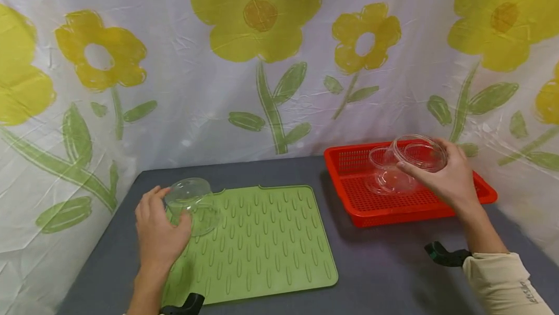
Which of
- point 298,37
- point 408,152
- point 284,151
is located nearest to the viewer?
point 298,37

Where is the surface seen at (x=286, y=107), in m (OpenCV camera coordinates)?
(0.020, -0.162, 0.733)

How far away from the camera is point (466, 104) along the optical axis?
672mm

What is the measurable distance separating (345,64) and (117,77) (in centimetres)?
55.8

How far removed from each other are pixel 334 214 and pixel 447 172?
0.320m

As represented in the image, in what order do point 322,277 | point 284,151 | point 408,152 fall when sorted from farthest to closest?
point 284,151, point 408,152, point 322,277

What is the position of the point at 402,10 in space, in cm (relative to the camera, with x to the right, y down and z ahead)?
(29.6, -39.4, 57.4)

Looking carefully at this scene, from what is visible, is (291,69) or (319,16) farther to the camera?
(291,69)

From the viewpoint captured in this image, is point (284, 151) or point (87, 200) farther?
point (284, 151)

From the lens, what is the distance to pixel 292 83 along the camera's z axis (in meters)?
0.680

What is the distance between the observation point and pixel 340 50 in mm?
614

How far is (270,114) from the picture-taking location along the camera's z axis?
29.41 inches

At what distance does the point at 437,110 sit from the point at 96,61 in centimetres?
94.1

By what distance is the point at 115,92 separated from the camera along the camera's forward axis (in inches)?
24.58

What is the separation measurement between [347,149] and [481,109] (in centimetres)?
36.7

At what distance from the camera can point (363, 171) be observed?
0.745 metres

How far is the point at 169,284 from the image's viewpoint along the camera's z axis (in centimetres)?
53.7

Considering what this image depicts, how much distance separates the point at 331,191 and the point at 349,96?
308mm

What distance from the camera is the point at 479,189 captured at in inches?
22.04

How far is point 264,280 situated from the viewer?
52.2 cm

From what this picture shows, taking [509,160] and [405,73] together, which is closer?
[509,160]

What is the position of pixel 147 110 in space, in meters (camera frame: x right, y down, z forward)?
(-0.345, -0.138, 0.674)

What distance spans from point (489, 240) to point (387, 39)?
53.2cm
